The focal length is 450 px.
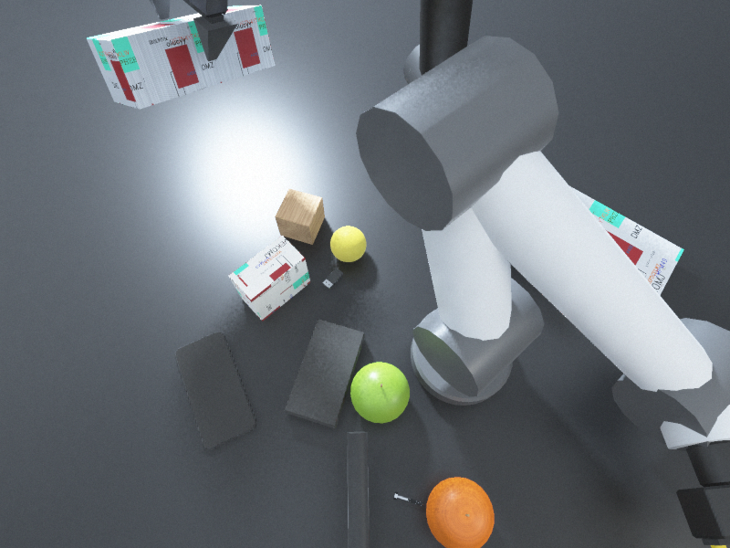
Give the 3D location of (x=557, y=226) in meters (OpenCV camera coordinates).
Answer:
(0.158, -0.039, 0.371)

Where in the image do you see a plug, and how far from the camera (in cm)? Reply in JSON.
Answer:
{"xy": [333, 278], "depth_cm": 70.7}

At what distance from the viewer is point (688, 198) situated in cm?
79.1

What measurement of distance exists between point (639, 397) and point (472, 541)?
10.14 inches

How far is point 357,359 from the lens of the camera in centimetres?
64.9

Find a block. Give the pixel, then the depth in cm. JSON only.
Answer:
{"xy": [300, 216], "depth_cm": 69.7}

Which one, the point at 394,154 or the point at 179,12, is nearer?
the point at 394,154

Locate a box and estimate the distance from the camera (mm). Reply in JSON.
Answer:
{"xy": [325, 374], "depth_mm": 619}

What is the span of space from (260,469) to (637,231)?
26.41 inches

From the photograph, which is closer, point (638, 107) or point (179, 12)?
point (638, 107)

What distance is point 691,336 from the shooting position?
0.486 m

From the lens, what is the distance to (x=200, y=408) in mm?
618

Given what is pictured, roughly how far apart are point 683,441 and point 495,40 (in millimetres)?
471

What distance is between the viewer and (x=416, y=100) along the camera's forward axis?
309 mm

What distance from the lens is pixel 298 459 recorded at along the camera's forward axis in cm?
59.9

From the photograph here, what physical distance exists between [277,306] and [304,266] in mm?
81

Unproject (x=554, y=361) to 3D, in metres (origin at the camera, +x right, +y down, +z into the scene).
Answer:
(0.278, 0.128, 0.661)

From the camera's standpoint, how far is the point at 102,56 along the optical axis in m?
0.500

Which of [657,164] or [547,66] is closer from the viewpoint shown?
[657,164]

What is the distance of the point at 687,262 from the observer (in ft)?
2.414
